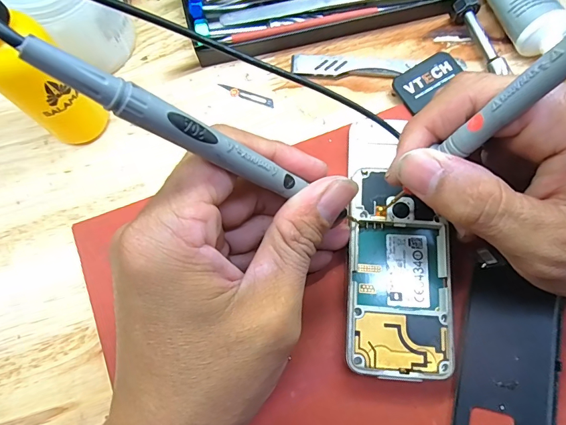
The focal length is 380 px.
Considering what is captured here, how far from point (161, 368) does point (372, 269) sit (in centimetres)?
10.7

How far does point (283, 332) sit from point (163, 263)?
0.148 ft

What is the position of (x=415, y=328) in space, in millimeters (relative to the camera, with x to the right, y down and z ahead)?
(60, 53, 173)

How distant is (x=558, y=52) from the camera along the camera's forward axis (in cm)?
11.0

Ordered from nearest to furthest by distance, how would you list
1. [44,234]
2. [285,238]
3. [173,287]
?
1. [173,287]
2. [285,238]
3. [44,234]

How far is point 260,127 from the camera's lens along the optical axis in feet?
0.749

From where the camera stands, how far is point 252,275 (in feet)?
0.448

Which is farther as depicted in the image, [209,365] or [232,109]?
[232,109]

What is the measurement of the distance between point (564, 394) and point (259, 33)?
0.810 ft

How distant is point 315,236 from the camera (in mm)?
145

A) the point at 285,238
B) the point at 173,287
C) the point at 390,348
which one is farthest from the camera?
the point at 390,348

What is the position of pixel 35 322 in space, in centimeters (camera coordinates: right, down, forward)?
(-12.9, 5.7, 20.1)

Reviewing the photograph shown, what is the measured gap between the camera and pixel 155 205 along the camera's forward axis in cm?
12.2

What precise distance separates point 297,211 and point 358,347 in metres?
0.074

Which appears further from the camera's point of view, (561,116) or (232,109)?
(232,109)

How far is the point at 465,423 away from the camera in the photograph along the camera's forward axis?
0.576 ft

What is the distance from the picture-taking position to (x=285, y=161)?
0.474 ft

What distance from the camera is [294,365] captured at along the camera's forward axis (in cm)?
18.6

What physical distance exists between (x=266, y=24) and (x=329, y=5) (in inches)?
1.59

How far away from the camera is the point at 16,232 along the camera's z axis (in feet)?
0.701

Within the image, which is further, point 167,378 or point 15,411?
point 15,411

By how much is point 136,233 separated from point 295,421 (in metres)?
0.121

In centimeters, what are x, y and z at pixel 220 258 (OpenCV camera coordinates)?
(-2.1, 1.6, 13.1)
